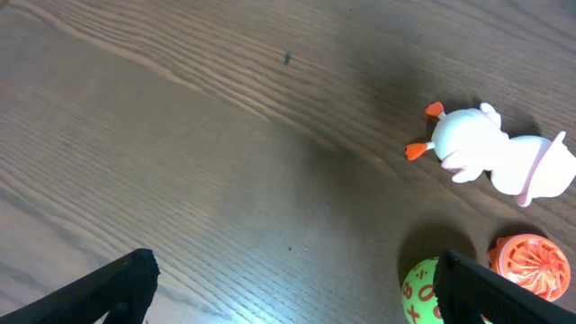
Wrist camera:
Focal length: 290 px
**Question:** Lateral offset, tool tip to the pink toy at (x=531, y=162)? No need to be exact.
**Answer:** 19 cm to the right

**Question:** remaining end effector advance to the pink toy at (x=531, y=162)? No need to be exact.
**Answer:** 13 cm

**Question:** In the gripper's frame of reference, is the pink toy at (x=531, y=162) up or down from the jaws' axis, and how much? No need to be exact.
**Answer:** 3 cm down

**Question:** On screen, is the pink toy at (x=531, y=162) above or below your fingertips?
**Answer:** above

